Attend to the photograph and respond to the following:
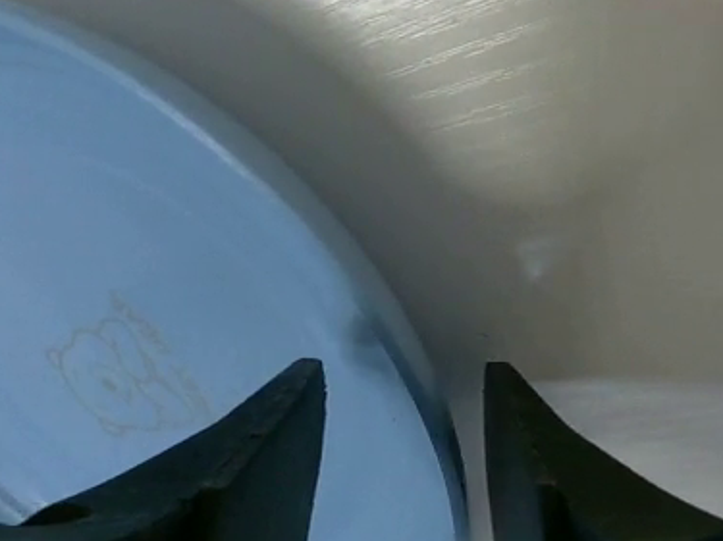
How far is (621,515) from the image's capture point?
0.072m

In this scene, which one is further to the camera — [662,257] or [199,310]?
[199,310]

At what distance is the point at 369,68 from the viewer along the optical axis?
0.127 m

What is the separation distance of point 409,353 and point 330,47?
53 millimetres

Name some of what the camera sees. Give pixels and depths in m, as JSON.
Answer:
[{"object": "blue plate", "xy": [49, 287], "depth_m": 0.187}]

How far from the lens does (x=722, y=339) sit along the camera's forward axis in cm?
12.5

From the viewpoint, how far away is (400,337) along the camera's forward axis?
0.411ft

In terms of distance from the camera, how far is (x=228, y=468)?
0.090 meters

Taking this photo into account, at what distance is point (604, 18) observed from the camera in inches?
4.23

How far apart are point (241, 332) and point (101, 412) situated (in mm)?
64

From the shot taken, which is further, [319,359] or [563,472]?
[319,359]

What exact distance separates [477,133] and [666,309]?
0.045 meters

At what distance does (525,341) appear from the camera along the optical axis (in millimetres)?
142

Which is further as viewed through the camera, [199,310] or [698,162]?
[199,310]

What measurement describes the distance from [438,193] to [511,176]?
14 mm

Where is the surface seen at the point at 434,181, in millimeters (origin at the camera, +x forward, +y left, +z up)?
(133, -13, 16)

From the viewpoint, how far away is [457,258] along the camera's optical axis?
0.456 ft

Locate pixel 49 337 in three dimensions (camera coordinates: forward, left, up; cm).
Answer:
(19.9, 7.9, -1.7)
